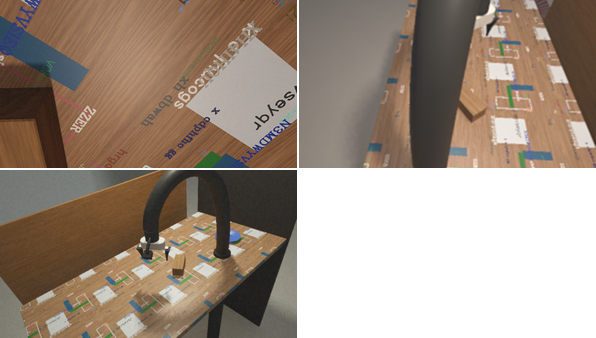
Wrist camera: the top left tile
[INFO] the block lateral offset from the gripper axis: Left 7 cm
